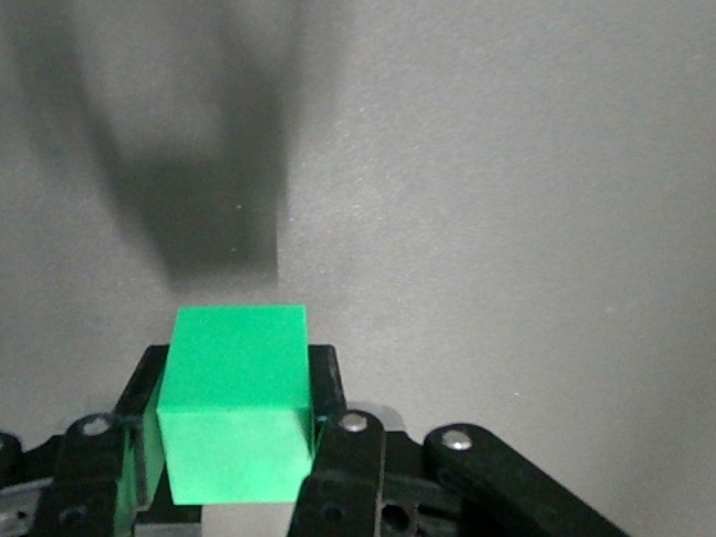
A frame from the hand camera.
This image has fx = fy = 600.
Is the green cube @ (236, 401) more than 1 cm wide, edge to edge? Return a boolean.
true
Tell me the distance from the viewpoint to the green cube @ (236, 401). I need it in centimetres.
It's 12.8 cm away.
